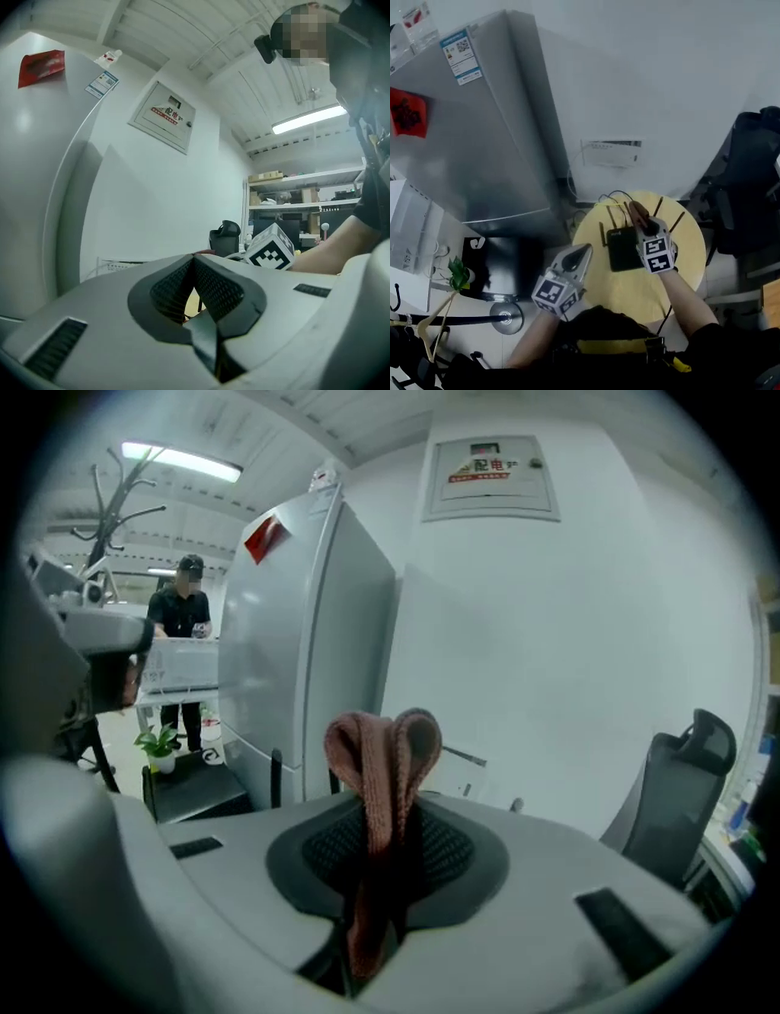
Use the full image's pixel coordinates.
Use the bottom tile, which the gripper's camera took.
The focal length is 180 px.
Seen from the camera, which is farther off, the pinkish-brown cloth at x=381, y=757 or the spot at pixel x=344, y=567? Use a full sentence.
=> Of the two, the pinkish-brown cloth at x=381, y=757 and the spot at pixel x=344, y=567, the farther is the spot at pixel x=344, y=567.
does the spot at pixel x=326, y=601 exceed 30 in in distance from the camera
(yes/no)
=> No
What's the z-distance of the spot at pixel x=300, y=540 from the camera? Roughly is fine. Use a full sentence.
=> From where the picture was taken, the spot at pixel x=300, y=540 is about 36 cm away.
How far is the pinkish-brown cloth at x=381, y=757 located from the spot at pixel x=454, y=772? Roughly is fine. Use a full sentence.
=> The segment joining the pinkish-brown cloth at x=381, y=757 and the spot at pixel x=454, y=772 has a length of 53 cm.
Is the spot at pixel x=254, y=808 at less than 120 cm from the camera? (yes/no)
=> Yes
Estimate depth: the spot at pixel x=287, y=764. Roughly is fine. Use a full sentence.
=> The z-distance from the camera to the spot at pixel x=287, y=764 is 49 cm.
